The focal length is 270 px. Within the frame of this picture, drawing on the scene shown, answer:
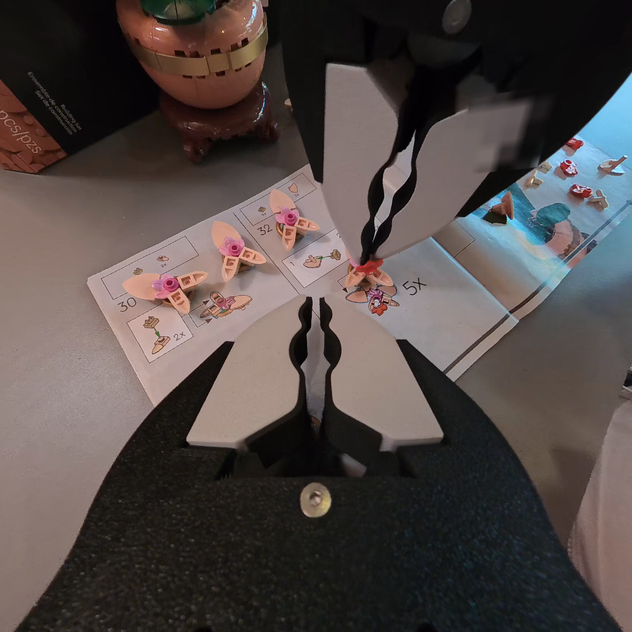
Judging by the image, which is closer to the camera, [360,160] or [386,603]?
[386,603]

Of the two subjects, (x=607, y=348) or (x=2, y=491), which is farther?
(x=607, y=348)

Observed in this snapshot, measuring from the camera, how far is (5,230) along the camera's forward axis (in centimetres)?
16.7

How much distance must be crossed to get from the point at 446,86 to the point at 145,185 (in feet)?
0.631

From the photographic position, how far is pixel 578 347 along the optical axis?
0.534 ft

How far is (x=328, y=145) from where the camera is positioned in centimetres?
9.9

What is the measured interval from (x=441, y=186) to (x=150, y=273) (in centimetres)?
15.1

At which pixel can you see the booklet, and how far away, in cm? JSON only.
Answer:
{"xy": [444, 307], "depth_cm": 16.7}

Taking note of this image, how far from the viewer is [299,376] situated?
8.1cm

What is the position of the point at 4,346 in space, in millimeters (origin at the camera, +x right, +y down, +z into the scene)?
(-167, 16, 142)

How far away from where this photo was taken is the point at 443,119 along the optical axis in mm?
82

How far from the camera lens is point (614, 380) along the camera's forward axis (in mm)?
157

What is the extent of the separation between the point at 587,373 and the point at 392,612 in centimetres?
19.2

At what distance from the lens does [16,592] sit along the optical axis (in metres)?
0.108

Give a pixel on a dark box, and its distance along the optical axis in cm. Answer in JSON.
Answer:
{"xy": [34, 102], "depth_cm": 16.3}

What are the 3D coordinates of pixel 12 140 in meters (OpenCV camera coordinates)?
(-0.190, -0.109, 0.166)

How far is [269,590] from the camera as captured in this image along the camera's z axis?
4.0 cm

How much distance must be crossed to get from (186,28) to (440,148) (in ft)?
0.487

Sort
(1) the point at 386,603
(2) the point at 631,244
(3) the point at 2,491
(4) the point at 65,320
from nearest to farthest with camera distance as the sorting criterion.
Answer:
(1) the point at 386,603
(3) the point at 2,491
(4) the point at 65,320
(2) the point at 631,244
